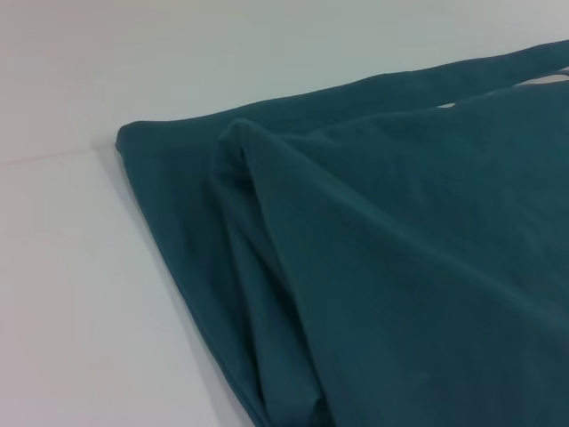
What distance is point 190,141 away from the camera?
30.8 cm

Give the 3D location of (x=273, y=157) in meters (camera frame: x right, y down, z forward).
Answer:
(-0.003, -0.031, 0.281)

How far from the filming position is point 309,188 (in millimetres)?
277

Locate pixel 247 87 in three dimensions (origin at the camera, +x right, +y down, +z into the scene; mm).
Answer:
(-20, -83, 349)

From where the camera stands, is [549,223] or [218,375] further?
[549,223]

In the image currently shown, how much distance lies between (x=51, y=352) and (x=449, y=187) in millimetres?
220

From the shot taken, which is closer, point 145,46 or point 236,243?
point 236,243

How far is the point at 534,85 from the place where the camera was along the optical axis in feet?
1.257

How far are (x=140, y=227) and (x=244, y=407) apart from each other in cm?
10.3

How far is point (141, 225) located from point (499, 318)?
17.5 centimetres

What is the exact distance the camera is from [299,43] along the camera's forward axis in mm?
387

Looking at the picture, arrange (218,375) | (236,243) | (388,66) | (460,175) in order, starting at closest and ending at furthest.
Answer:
(218,375), (236,243), (460,175), (388,66)

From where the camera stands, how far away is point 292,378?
0.734 feet

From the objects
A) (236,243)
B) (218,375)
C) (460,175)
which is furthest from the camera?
(460,175)

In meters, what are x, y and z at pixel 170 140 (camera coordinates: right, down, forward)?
(-0.061, -0.043, 0.306)

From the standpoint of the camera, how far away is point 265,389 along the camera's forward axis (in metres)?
0.220

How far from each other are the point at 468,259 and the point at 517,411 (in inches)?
2.98

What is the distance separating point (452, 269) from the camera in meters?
0.264

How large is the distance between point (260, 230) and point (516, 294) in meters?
0.127

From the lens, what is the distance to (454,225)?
0.291 m

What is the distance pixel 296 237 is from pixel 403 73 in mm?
177

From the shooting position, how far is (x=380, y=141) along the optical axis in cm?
32.4

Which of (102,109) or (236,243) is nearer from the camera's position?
(236,243)
